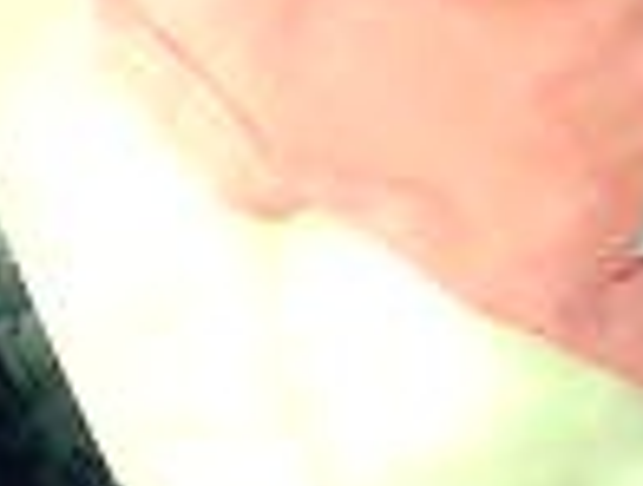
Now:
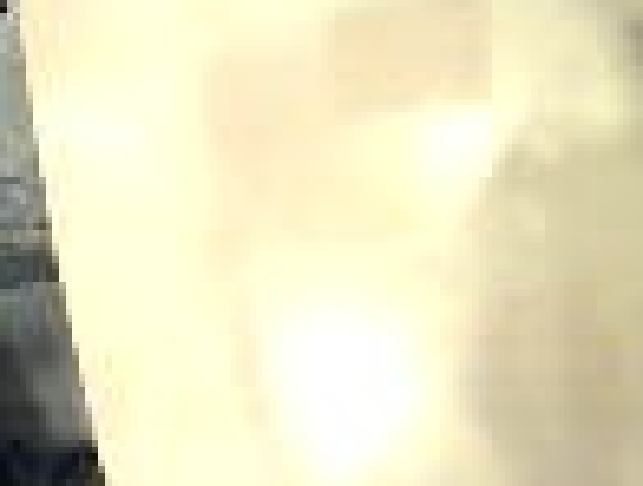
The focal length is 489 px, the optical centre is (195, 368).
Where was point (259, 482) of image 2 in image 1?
[172, 373]
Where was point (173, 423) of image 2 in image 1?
[110, 347]
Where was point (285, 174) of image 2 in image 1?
[123, 143]
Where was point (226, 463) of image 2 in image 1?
[149, 365]
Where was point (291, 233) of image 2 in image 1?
[137, 182]
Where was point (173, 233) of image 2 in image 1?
[73, 207]
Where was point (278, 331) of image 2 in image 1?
[149, 254]
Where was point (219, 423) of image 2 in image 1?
[136, 336]
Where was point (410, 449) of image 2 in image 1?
[252, 313]
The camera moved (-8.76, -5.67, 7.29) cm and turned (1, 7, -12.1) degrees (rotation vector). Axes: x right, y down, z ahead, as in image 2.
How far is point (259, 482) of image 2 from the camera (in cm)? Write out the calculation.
In image 1: (172, 373)
Lens distortion: small
Corrected for the turn = (172, 373) rotated by (-1, -7, 12.1) degrees = (110, 370)
Parallax in x = 110 - 259 = -149 px
Pixels from centre = 110 - 195 = -85 px
Depth = (focal length * move right - pixels from centre * move ahead) / parallax = (489 * (-8.76) - (-85) * 7.29) / (-149) = (-4283.64 - (-619.65)) / (-149) = -3663.99 / (-149) = 24.6 cm
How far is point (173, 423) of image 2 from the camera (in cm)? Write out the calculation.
In image 1: (110, 347)
Lens distortion: small
Corrected for the turn = (110, 347) rotated by (-1, -7, 12.1) degrees = (53, 331)
Parallax in x = 53 - 173 = -120 px
Pixels from centre = 53 - 195 = -142 px
Depth = (focal length * move right - pixels from centre * move ahead) / parallax = (489 * (-8.76) - (-142) * 7.29) / (-120) = (-4283.64 - (-1035.18)) / (-120) = -3248.46 / (-120) = 27.1 cm
